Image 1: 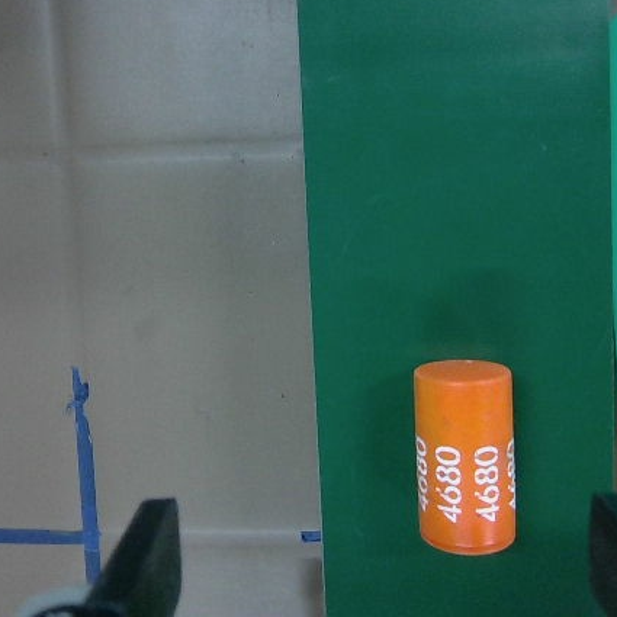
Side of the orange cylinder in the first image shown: right.
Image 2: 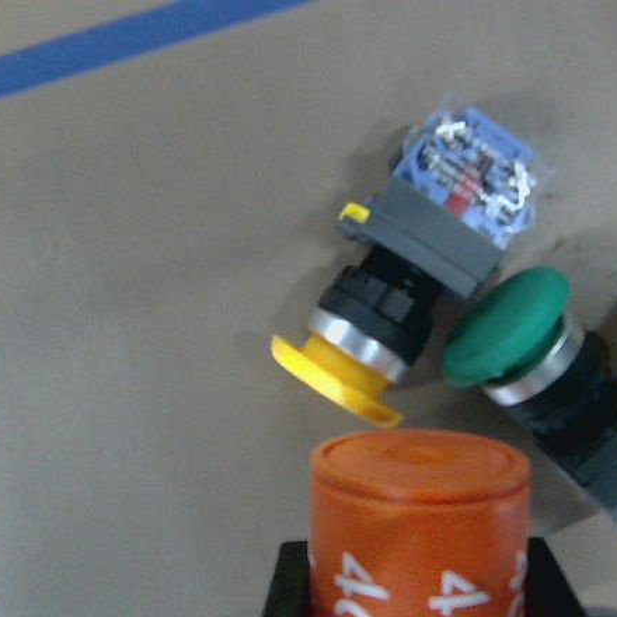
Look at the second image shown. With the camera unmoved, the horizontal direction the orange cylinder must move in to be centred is left.
